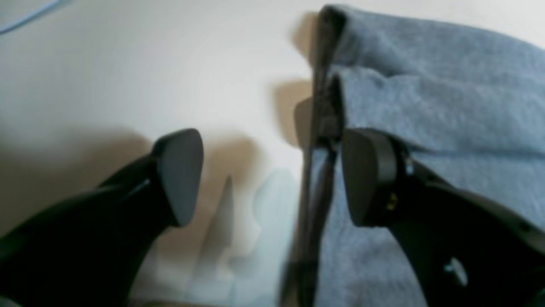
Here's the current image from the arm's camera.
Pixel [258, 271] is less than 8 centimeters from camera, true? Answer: no
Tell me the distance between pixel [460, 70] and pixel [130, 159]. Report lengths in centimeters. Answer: Looks like 26.8 centimeters.
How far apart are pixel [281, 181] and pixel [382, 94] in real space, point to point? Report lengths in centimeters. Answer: Looks like 9.7 centimeters.
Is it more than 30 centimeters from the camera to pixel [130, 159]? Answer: no
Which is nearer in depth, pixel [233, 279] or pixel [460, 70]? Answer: Pixel [233, 279], it seems.
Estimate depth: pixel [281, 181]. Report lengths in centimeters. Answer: The depth is 16.9 centimeters.
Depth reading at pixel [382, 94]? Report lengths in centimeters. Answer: Roughly 16.8 centimeters.
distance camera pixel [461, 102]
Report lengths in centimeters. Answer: The camera is 17.6 centimeters from pixel [461, 102].
